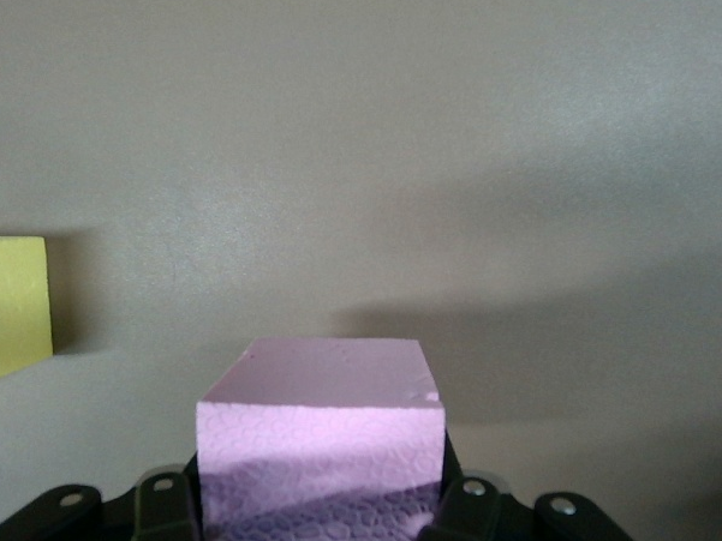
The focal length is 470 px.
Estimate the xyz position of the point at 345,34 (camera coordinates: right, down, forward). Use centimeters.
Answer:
(-0.7, -10.6, 21.0)

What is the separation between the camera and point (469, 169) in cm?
21.3

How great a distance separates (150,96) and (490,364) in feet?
0.676

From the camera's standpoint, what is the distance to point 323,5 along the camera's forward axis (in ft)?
0.686

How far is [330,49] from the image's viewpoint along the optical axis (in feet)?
0.693

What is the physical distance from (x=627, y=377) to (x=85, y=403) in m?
0.274

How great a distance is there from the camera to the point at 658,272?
0.692 ft

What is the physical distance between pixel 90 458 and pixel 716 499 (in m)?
0.318

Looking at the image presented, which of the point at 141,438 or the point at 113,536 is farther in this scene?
the point at 141,438

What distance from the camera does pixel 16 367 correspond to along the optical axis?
0.217 meters

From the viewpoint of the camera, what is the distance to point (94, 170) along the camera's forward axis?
22.7 centimetres

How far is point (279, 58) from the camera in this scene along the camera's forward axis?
0.701ft

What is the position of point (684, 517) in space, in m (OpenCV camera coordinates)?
(0.158, 0.121, 0.224)

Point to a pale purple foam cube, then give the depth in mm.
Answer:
(321, 450), 116 mm

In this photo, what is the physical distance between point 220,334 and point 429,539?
16.9cm

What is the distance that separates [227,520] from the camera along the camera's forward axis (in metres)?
0.118

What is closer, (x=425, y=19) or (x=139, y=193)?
(x=425, y=19)

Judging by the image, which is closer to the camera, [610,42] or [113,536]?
[113,536]
